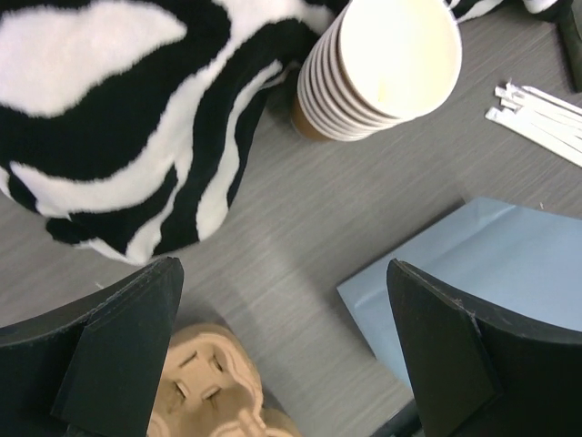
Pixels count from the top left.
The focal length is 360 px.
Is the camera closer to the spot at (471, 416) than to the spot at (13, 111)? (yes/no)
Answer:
yes
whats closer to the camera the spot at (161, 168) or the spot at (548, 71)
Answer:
the spot at (161, 168)
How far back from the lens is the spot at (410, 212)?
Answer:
about 435 mm
